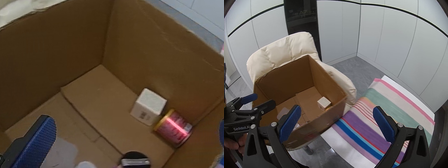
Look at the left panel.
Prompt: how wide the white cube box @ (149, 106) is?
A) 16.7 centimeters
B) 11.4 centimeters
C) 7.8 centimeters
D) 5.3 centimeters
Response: D

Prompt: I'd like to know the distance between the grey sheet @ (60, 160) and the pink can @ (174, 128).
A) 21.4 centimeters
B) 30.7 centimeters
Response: A

